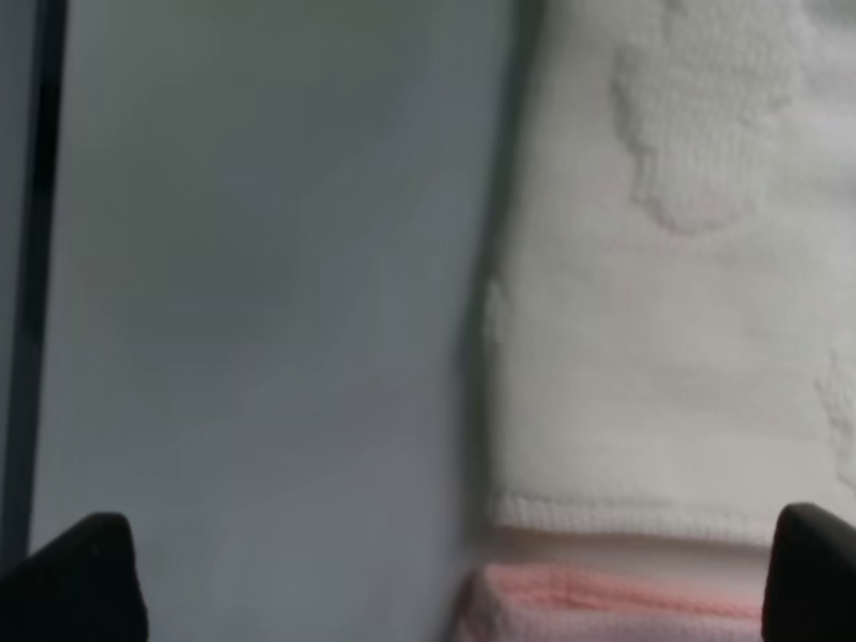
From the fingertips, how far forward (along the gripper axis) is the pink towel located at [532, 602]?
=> around 1.6 centimeters
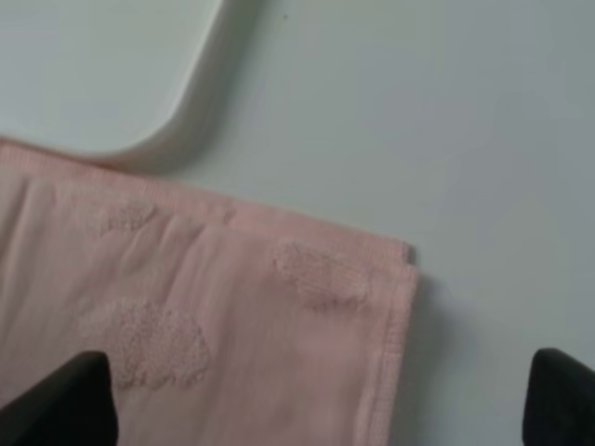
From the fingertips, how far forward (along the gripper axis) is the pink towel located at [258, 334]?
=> around 7.5 centimeters
